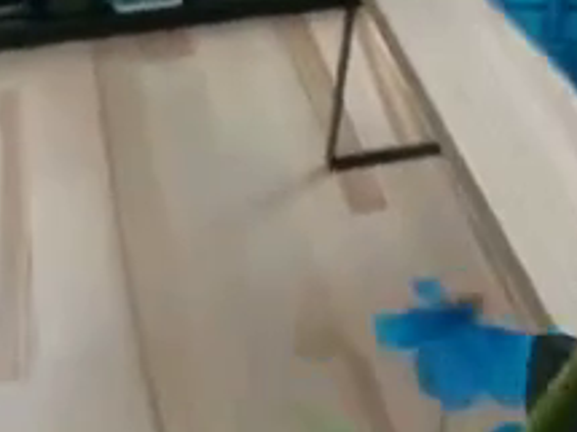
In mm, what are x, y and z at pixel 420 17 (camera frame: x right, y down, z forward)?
(63, -97, 436)

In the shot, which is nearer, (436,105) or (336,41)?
(436,105)

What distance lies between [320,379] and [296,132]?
0.612 feet

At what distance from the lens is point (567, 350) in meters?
0.103

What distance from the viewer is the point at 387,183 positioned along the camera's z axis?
0.565 m

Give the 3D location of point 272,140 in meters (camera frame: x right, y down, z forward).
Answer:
(-0.012, -0.050, 0.581)

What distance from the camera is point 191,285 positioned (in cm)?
50.2

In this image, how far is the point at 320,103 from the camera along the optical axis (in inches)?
24.01

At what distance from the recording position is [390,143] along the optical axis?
23.18 inches

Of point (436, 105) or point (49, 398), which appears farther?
point (49, 398)

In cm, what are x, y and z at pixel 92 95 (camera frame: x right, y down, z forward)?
(-13.8, -8.4, 60.0)

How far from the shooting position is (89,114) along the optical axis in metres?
0.588

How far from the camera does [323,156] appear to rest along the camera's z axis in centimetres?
57.5

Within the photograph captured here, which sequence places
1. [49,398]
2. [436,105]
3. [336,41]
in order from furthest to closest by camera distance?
[336,41] > [49,398] > [436,105]

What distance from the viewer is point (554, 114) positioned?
39.5cm

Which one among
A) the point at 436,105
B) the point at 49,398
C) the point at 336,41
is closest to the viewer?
the point at 436,105

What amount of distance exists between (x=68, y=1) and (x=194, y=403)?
0.323 meters

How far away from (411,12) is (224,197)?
6.78 inches

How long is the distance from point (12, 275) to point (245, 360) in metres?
0.147

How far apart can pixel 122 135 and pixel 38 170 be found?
6.1 centimetres

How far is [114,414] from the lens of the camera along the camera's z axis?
44.5cm

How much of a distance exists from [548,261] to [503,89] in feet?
0.316
